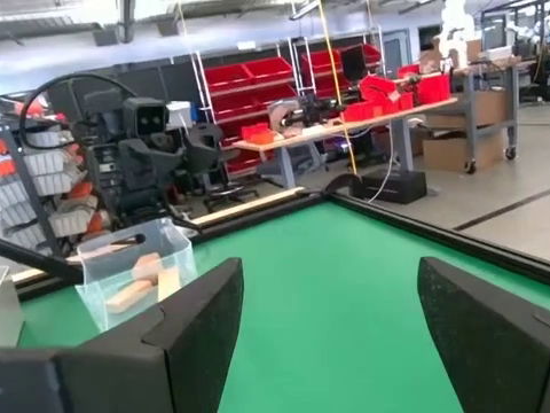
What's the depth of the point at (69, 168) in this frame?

The point at (69, 168) appears at a camera distance of 8.1 ft.

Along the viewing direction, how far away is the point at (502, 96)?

The depth at the point at (502, 96) is 10.6 ft.

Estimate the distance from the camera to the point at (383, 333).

The estimated depth of the point at (383, 333) from the camera is 1.2 ft.

